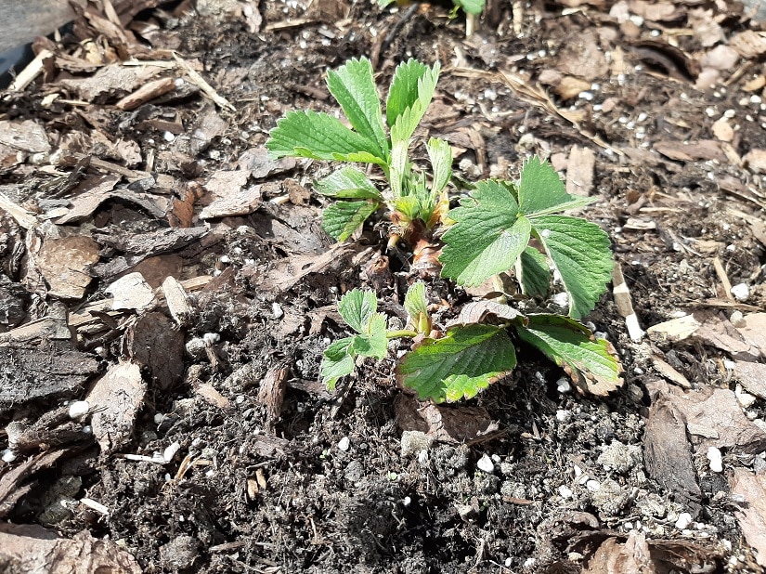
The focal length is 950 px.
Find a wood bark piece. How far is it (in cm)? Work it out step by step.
Pixel: (669, 450)
Edge pixels: (655, 397), (697, 510)
Size in the image = sqrt((697 - 655)^2 + (510 - 397)^2) = 121 px
Actual size: about 4.4 cm
Distance from the camera = focal length * actual size / size in the image = 950 * 4.4 / 121 = 34.5 cm
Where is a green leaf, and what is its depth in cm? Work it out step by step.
Pixel: (458, 363)
Edge pixels: (399, 381), (512, 345)
Size in the image = sqrt((512 - 399)^2 + (381 - 345)^2) = 119 px
Actual size: about 4.2 cm
Distance from the camera = focal length * actual size / size in the image = 950 * 4.2 / 119 = 33.5 cm
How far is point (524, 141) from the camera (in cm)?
44.5
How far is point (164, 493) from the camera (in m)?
0.32
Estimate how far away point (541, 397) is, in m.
0.35
